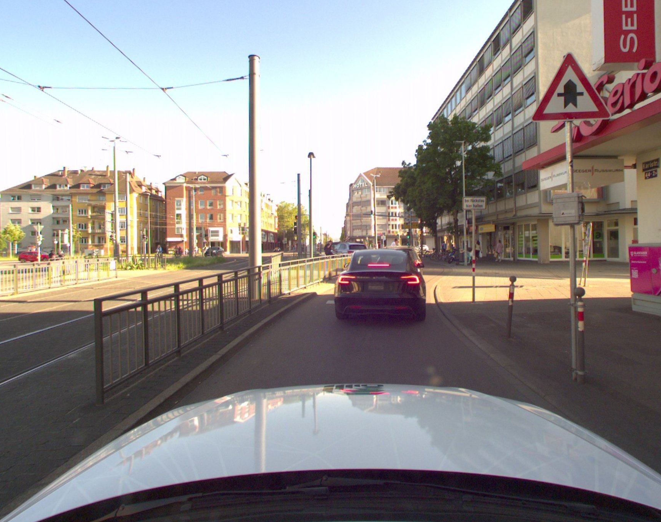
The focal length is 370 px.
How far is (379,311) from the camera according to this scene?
22.6 feet

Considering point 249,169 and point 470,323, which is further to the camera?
point 249,169

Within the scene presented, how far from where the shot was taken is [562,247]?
24.5 m

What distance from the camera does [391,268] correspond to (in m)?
6.96

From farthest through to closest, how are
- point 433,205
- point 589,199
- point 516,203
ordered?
point 433,205, point 516,203, point 589,199

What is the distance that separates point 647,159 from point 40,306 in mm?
14330

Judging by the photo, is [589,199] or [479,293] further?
[589,199]

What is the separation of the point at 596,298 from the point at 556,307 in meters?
1.98

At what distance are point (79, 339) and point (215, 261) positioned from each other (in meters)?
27.6

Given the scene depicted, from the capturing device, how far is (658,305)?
6861 mm

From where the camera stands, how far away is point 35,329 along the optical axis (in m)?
7.00

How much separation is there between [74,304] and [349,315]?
289 inches

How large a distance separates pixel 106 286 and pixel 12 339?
29.2 ft

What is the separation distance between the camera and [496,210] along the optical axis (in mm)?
31986

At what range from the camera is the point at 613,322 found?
20.8 ft

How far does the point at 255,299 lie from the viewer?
26.4ft

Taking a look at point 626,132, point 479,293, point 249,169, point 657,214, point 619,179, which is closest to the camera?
point 626,132

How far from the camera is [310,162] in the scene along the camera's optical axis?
42.7 feet

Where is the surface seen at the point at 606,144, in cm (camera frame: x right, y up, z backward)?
(544, 226, -693)

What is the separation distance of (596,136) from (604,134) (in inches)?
7.1

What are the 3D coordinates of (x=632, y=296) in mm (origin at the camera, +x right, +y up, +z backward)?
(6260, -720, -7413)

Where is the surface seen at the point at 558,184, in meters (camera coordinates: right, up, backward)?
(5.26, 1.75, -8.20)

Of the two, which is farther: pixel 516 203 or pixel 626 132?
pixel 516 203
